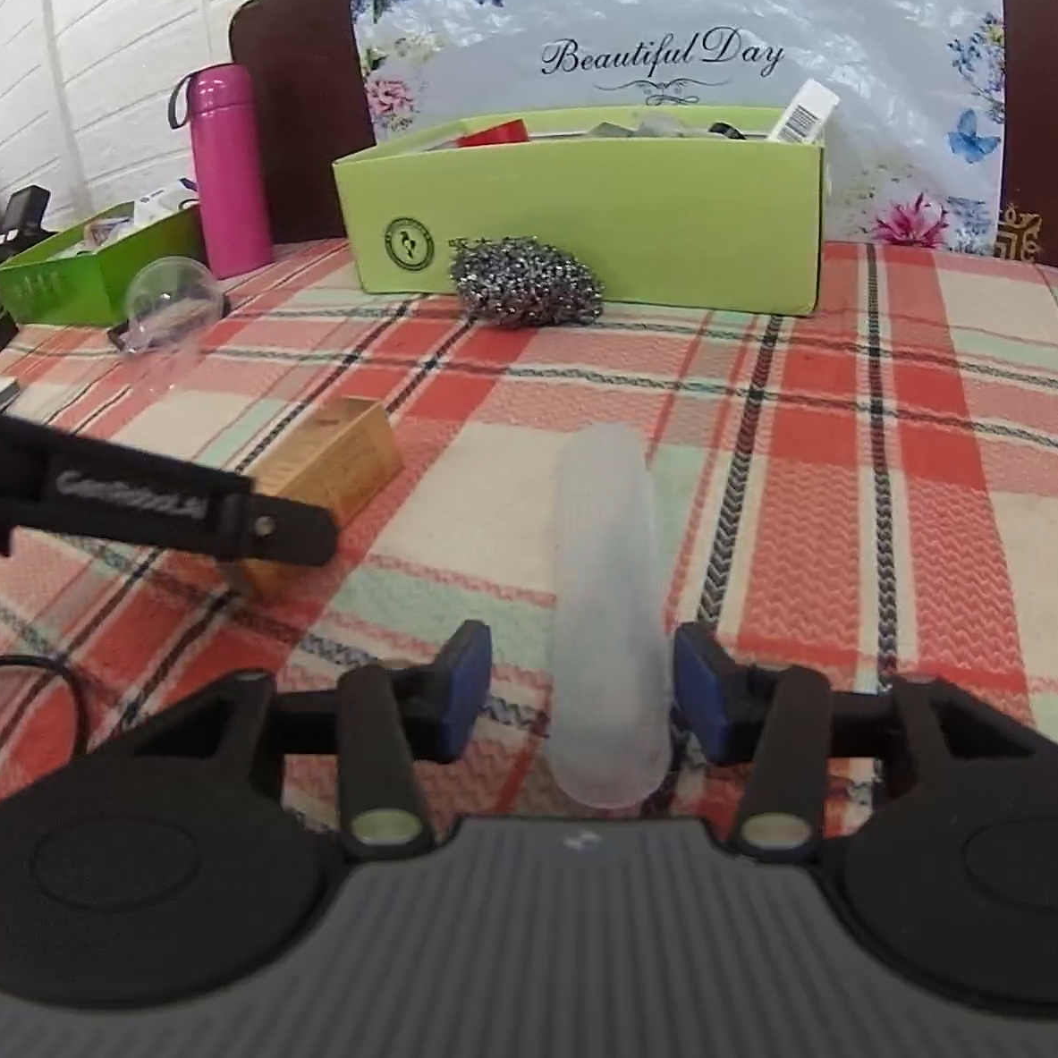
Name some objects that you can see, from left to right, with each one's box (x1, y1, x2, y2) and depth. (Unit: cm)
1. pink water bottle: [169, 63, 273, 279], 44.4 cm
2. light green box: [334, 106, 824, 314], 29.7 cm
3. red packet: [455, 118, 529, 148], 38.4 cm
4. white translucent tube: [546, 424, 672, 808], 13.3 cm
5. white small box: [767, 80, 839, 145], 27.8 cm

